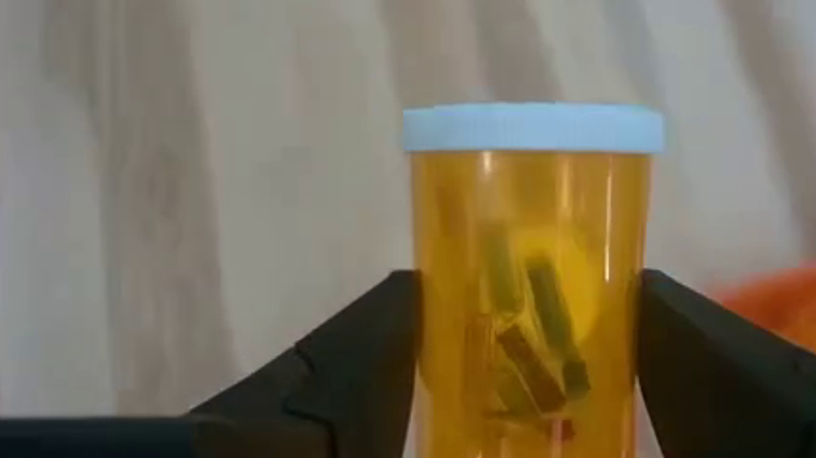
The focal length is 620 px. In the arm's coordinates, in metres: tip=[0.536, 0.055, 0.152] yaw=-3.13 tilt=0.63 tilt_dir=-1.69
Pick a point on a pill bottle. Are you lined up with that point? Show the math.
Pill bottle: at (531, 299)
Going straight down, the gripper lands at: (526, 292)
Offset right in the picture ≈ -0.003 m
Offset up in the picture ≈ -0.003 m
Picture right, in the arm's axes = (cos(yaw), sin(yaw)) = (cos(-3.13), sin(-3.13)) = (-1.000, -0.012)
Picture up, in the arm's axes = (-sin(yaw), cos(yaw)) = (0.012, -1.000)
Move = offset right × picture right + offset up × picture up = -0.003 × (-1.000, -0.012) + (-0.003) × (0.012, -1.000) = (0.003, 0.003) m
Goal = tip + move = (0.536, 0.055) + (0.003, 0.003) = (0.539, 0.058) m
Length of the move = √(0.003² + 0.003²) = 0.004 m
Lined up (within 0.02 m)? 0.004 < 0.02, so yes
